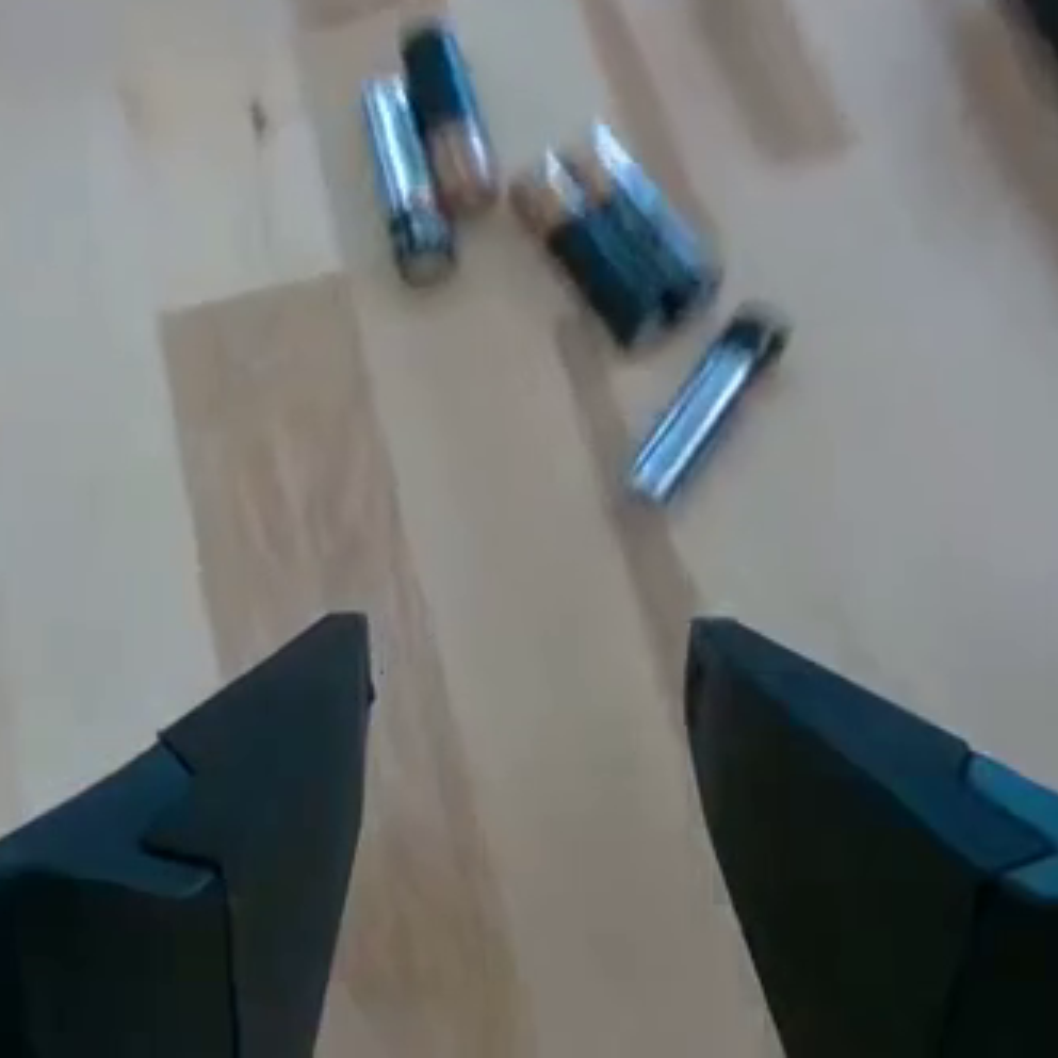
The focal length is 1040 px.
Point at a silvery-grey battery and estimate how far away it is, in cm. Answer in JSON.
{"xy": [746, 343], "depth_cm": 23.3}
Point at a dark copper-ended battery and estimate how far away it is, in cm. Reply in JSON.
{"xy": [436, 68], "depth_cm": 25.3}
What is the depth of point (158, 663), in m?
0.220
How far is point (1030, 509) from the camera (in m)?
0.224
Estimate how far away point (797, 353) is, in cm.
23.7
